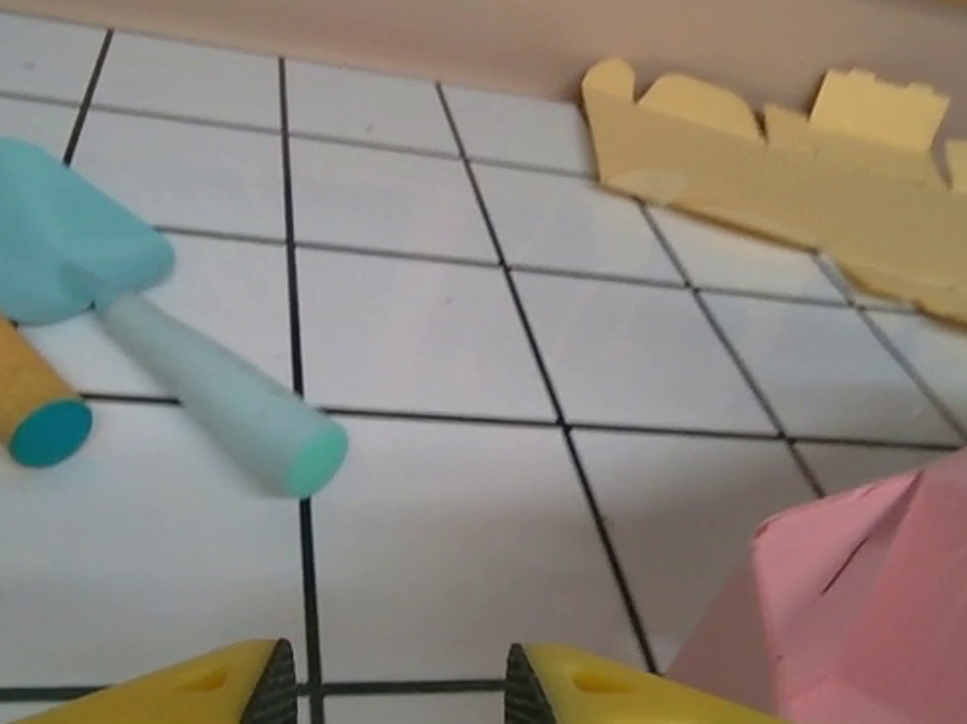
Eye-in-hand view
<question>To remove the teal trowel from the shot by discarding one half, left or right, which half goes? Answer in JSON.</question>
<answer>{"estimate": "left"}</answer>
<question>If the photo were flipped vertically, which side would the teal trowel be on, right or left? Answer in JSON.</question>
<answer>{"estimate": "left"}</answer>
